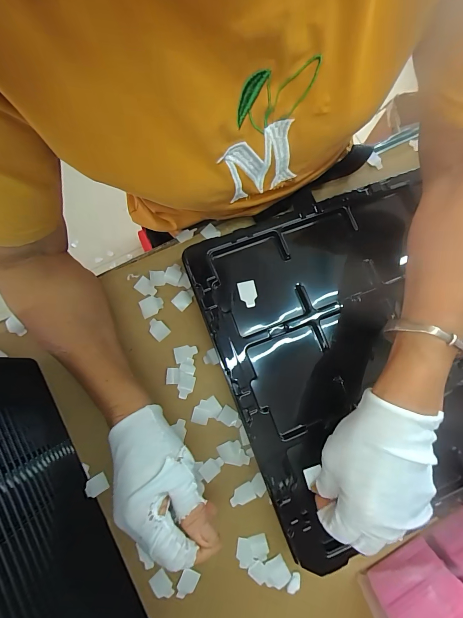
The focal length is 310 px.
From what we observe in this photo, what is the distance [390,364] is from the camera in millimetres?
238

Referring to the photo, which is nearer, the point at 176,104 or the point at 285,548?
the point at 176,104

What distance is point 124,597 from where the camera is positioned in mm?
286

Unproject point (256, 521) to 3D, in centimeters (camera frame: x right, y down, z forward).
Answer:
(2.6, 22.1, 31.8)

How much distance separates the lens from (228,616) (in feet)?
0.990

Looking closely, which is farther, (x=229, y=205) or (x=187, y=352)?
(x=187, y=352)

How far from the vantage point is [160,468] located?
0.238 m

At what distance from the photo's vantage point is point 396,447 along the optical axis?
0.217 metres

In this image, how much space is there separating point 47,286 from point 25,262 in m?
0.031

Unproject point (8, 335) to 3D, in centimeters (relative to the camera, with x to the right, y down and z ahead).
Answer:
(-23.0, 2.7, 31.5)

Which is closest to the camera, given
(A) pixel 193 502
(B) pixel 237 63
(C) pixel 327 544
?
(B) pixel 237 63

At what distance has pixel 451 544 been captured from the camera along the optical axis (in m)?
0.299

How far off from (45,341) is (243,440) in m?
0.222

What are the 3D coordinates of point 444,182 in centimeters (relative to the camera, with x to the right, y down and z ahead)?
(17.6, -10.4, 25.3)

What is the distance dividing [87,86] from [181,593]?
42.2 centimetres

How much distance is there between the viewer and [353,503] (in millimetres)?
220

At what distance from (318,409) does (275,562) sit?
0.159 m

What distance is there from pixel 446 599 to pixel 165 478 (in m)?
0.256

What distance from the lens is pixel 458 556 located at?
11.25 inches

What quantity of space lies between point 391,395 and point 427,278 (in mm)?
98

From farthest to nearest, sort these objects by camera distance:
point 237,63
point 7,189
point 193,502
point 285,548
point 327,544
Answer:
point 285,548 > point 327,544 > point 193,502 > point 7,189 > point 237,63

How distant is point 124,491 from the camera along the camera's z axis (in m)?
0.232

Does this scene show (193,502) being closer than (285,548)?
Yes
